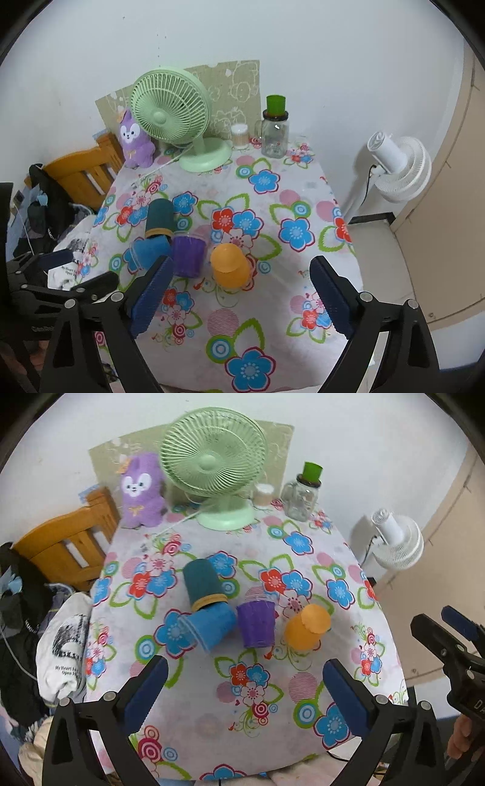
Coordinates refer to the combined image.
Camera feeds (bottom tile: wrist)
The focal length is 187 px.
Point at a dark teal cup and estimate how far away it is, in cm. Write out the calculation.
Pixel: (201, 583)
Opposite edges: (186, 588), (219, 578)
Size in pixels = √((219 − 186)² + (588 − 578)²) = 34 px
True size ≈ 6.2 cm
Depth = focal length × true size ÷ size in pixels = 187 × 6.2 ÷ 34 = 34.1 cm
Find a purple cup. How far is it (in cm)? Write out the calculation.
Pixel: (256, 624)
Opposite edges: (254, 600), (258, 648)
Size in pixels = √((258 − 254)² + (648 − 600)²) = 48 px
True size ≈ 7.5 cm
Depth = focal length × true size ÷ size in pixels = 187 × 7.5 ÷ 48 = 29.2 cm
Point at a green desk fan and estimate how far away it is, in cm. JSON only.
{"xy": [215, 469], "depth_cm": 27.4}
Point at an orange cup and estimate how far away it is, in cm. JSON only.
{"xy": [306, 628], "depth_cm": 26.7}
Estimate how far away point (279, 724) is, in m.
0.27
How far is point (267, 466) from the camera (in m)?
0.46
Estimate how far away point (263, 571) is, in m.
0.41
